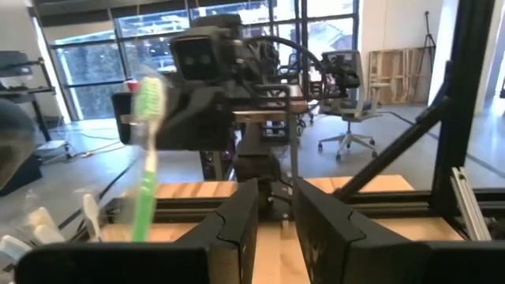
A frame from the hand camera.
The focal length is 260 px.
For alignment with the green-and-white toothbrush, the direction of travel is left.
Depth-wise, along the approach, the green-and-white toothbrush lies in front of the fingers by 71 millimeters.
